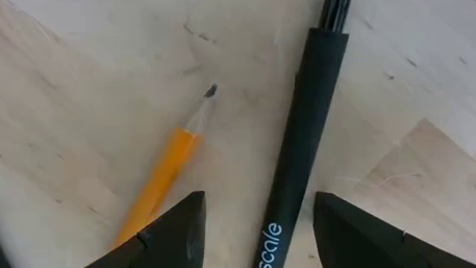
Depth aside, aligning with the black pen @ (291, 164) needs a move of 6mm to the right and 18mm up.
